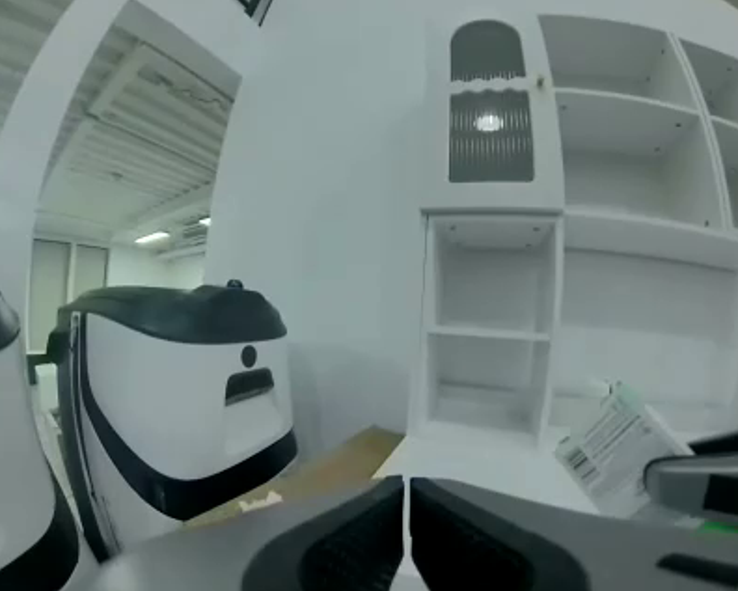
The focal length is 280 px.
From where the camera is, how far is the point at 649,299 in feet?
1.882

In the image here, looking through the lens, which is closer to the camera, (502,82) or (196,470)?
(196,470)

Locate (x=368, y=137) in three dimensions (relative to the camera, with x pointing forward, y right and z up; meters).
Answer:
(1.002, -0.014, 0.587)

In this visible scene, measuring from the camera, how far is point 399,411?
84.7 cm

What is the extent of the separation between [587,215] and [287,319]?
101.4 centimetres

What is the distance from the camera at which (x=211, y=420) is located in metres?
0.550

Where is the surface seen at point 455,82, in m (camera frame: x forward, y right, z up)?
(0.606, 0.195, 0.532)

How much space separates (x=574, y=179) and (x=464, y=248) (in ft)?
1.285

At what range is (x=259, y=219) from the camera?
122.6 centimetres

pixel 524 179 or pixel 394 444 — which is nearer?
pixel 524 179

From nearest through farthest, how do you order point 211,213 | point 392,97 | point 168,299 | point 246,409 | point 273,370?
1. point 168,299
2. point 246,409
3. point 273,370
4. point 392,97
5. point 211,213

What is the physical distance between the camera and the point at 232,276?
1.284m

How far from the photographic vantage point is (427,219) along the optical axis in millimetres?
618

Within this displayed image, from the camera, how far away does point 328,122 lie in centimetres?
109.6

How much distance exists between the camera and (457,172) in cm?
58.6

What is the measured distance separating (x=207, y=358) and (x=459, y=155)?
0.702 m

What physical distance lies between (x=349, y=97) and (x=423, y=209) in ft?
2.593

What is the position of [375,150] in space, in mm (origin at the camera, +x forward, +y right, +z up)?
(981, 15, 523)

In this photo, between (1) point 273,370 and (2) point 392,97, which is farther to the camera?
(2) point 392,97

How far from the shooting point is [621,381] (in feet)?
1.919

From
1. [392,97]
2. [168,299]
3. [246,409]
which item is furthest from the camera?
[392,97]

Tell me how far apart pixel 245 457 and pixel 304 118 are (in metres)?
1.289

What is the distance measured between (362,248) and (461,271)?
1.137ft
